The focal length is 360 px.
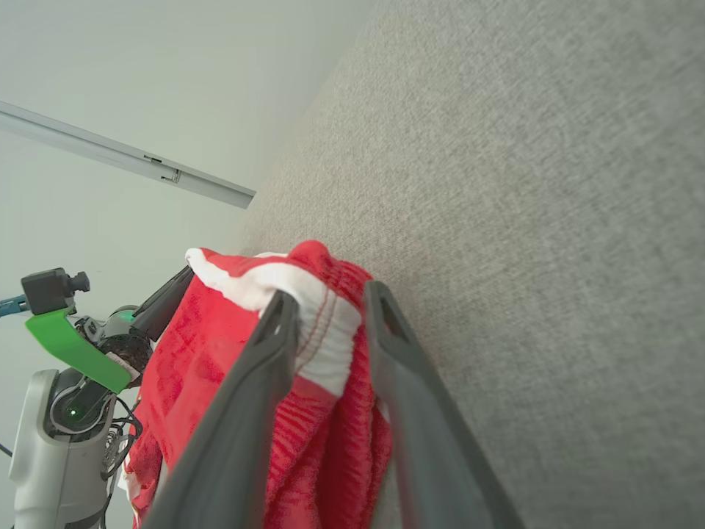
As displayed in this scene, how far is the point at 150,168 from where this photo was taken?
0.695 meters

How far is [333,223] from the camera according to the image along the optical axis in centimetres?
19.2

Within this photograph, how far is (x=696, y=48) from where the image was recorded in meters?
0.078

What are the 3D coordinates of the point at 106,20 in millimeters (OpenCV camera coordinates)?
(-340, -339, 461)

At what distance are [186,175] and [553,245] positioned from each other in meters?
0.769

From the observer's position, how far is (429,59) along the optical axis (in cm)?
15.6

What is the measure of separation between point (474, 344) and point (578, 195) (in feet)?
0.154

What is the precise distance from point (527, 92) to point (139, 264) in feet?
3.479

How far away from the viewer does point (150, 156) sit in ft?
2.214

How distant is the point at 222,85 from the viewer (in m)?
0.570

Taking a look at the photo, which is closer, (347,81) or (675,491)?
(675,491)

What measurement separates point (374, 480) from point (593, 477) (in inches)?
2.27

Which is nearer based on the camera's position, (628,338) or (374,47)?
(628,338)

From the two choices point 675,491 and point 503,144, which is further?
point 503,144

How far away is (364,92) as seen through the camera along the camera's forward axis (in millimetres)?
201

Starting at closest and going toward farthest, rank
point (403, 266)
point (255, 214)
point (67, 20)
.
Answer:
point (403, 266) < point (255, 214) < point (67, 20)

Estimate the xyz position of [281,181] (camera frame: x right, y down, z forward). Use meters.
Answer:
(-0.058, -0.068, 0.292)

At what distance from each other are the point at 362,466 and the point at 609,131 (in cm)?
10.8

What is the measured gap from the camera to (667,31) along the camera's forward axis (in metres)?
0.083

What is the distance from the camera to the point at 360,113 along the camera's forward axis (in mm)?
197

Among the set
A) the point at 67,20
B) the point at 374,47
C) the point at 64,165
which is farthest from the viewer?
the point at 64,165

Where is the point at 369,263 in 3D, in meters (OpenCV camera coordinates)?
(0.007, 0.000, 0.156)

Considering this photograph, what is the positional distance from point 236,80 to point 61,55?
26.1 centimetres
